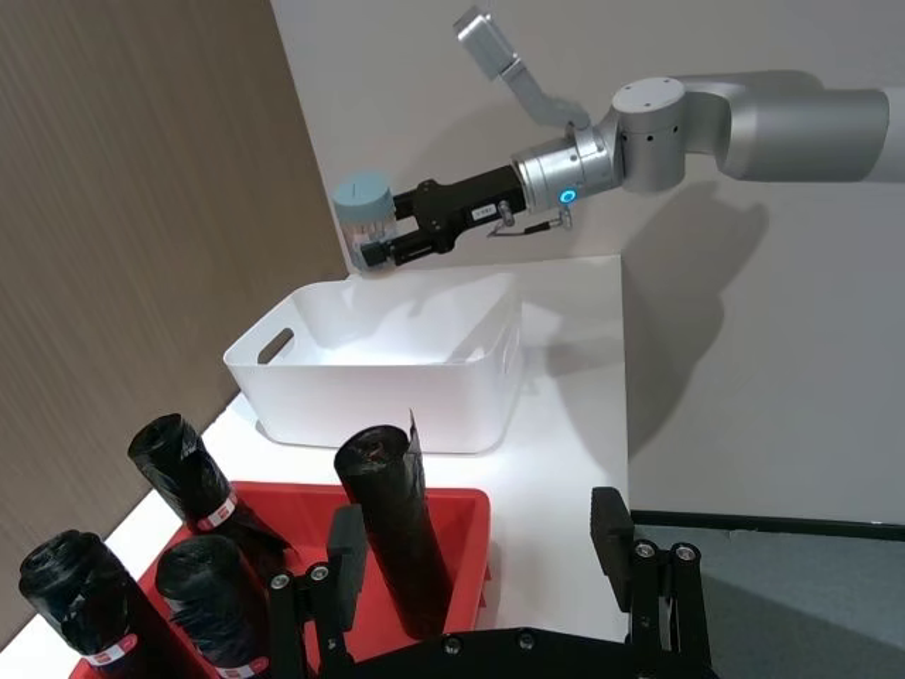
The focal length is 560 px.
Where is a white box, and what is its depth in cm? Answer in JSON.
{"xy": [426, 343], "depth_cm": 73.7}
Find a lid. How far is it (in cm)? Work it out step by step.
Location: (362, 198)
Opposite edges: (332, 200), (390, 195)
Span in the image = sqrt((390 - 332)^2 + (200 - 195)^2) = 58 px
Physical span ≈ 4.9 cm
Depth = focal length * physical span / span in the image = 560 * 4.9 / 58 = 47.3 cm
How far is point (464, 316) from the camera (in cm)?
71.2
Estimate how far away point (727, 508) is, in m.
1.194
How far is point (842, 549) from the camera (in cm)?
118.5
